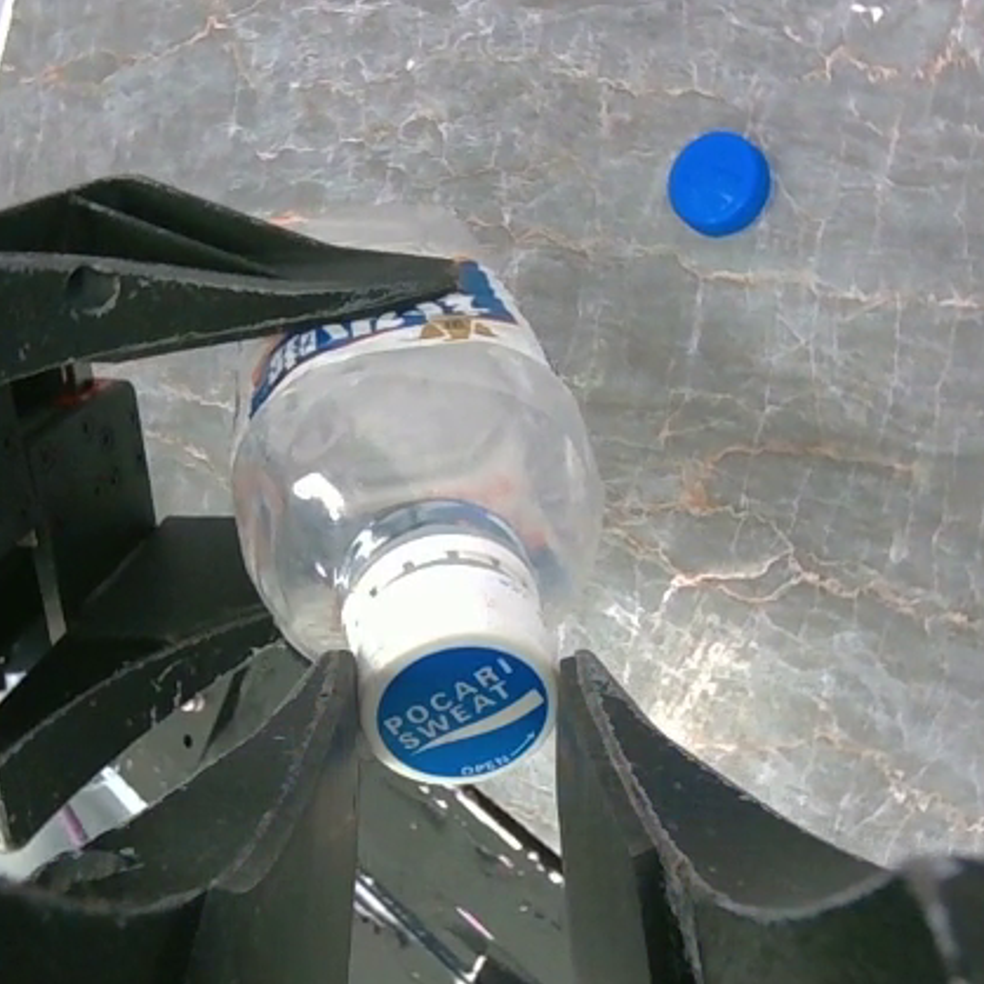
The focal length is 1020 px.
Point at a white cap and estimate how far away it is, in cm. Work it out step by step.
Position in the image: (439, 613)
Edges: (428, 534), (477, 779)
Size in pixels = √((477 − 428)² + (779 − 534)²) = 250 px
True size ≈ 3.7 cm
Depth = focal length × true size / size in pixels = 1020 × 3.7 / 250 = 15.1 cm
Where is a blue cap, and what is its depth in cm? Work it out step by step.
Position in the image: (716, 184)
Edges: (685, 148), (754, 218)
Size in pixels = √((754 − 685)² + (218 − 148)²) = 98 px
True size ≈ 3.2 cm
Depth = focal length × true size / size in pixels = 1020 × 3.2 / 98 = 33.3 cm
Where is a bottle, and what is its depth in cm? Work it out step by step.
Position in the image: (417, 486)
Edges: (236, 496), (601, 496)
Size in pixels = 601 − 236 = 365 px
True size ≈ 6.4 cm
Depth = focal length × true size / size in pixels = 1020 × 6.4 / 365 = 17.9 cm
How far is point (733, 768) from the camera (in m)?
0.324
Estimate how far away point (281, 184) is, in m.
0.432
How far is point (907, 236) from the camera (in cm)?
29.2
